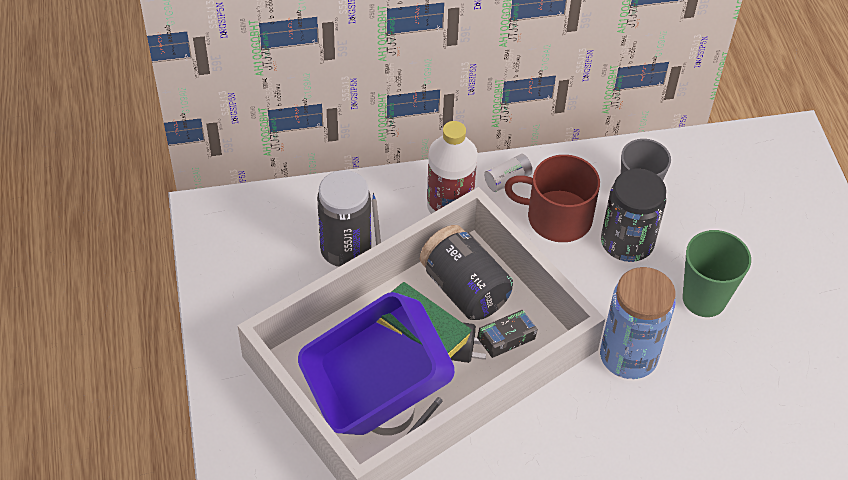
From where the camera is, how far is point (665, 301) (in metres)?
1.671

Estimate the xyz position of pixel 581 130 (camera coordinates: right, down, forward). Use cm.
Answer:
(28.5, -19.8, 251.6)

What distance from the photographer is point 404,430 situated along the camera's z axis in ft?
5.669

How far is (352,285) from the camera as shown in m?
1.811

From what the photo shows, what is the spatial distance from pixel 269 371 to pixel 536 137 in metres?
0.958

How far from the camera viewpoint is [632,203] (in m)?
1.800

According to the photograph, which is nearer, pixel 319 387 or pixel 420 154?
pixel 319 387

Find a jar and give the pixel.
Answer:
[466, 272]

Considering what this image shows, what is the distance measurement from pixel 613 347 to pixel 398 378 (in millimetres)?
274

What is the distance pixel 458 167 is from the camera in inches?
72.30

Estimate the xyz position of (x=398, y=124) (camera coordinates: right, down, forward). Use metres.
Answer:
(-0.044, -0.200, 2.411)

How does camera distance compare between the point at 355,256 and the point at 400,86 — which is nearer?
the point at 355,256

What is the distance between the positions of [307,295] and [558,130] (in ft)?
2.898

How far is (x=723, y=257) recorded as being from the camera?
183.0 centimetres

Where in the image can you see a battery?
[507,171]

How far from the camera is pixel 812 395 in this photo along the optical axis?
177.5 cm

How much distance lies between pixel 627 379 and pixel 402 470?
32.2cm

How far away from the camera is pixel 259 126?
2.349 m

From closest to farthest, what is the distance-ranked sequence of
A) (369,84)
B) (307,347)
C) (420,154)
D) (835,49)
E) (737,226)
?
(307,347), (737,226), (369,84), (420,154), (835,49)
